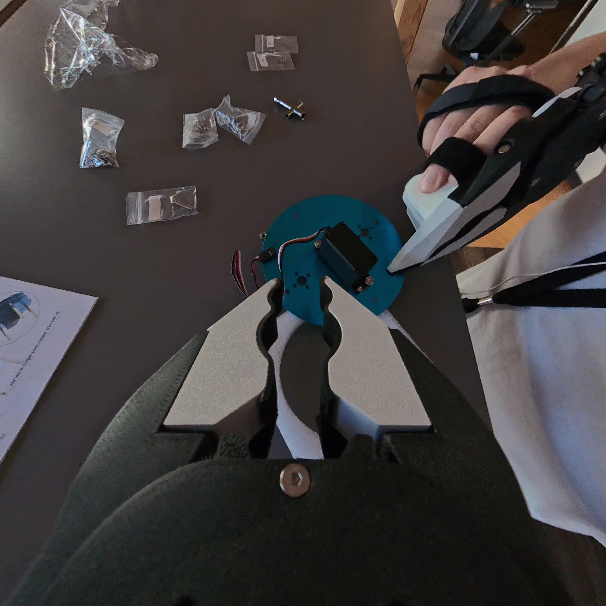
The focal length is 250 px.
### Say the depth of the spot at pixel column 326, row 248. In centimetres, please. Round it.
The distance from the camera to the spot at pixel column 326, row 248 is 19 centimetres.

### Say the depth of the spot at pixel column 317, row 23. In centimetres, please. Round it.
The distance from the camera to the spot at pixel column 317, row 23 is 41 centimetres.

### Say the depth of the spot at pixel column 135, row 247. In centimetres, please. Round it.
The distance from the camera to the spot at pixel column 135, row 247 is 23 centimetres.

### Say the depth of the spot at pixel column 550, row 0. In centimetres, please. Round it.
The distance from the camera to the spot at pixel column 550, row 0 is 169 centimetres.

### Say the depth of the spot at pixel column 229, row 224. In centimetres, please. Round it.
The distance from the camera to the spot at pixel column 229, row 224 is 24 centimetres.

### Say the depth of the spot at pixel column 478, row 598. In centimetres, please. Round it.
The distance from the camera to the spot at pixel column 478, row 598 is 4 centimetres.

